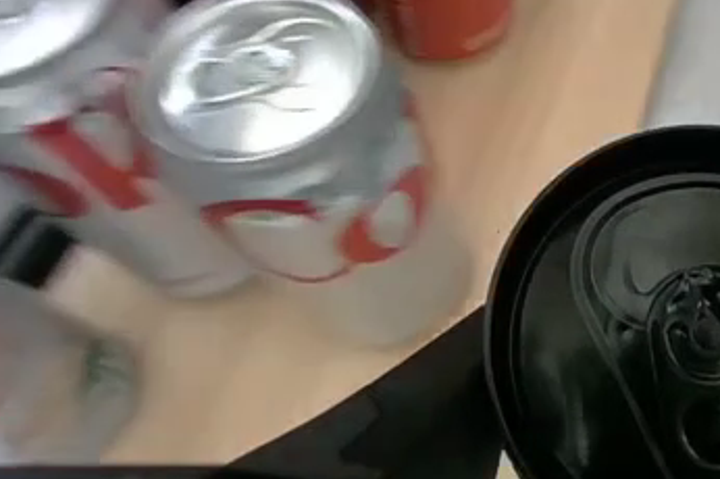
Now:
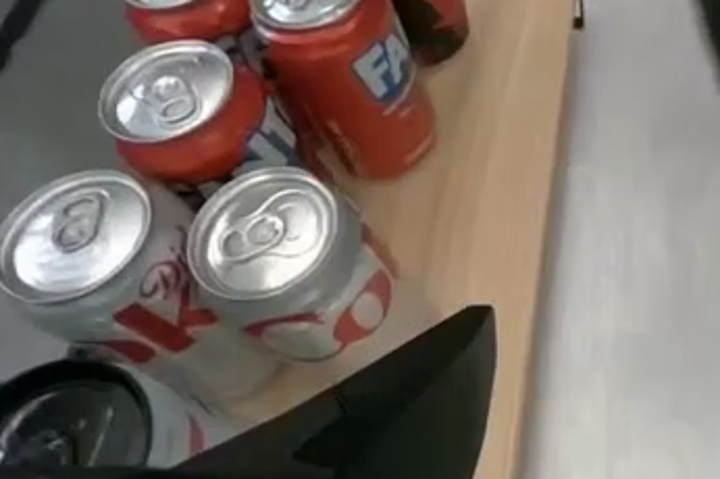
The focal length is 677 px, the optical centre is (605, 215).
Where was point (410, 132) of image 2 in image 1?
[483, 7]
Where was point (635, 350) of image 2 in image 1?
hidden
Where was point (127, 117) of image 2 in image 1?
out of view
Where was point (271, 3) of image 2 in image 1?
out of view
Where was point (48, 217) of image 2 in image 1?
out of view
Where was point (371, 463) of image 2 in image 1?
on the gripper
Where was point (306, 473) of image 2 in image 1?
on the gripper
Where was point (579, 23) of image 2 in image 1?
out of view
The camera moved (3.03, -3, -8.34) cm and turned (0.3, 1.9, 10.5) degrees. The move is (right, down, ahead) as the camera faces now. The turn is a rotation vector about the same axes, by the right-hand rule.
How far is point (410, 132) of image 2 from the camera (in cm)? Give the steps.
Match in image 1: (483, 7)
Lens distortion: small
With the camera's turn undone = (483, 7) rotated by (-0.3, -1.9, -10.5) degrees = (424, 37)
Shift in y = 37 - 132 = -95 px
Pixels from centre = 37 - 215 = -178 px
Depth = (focal length × move down - pixels from centre × move ahead) / shift = (677 × (-3) - (-178) × (-8.34)) / (-95) = (-2031 - 1484.52) / (-95) = -3515.52 / (-95) = 37.0 cm
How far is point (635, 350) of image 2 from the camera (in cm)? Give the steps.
Match in image 1: hidden, so can't triangulate
Depth by eye ≈ 38.9 cm
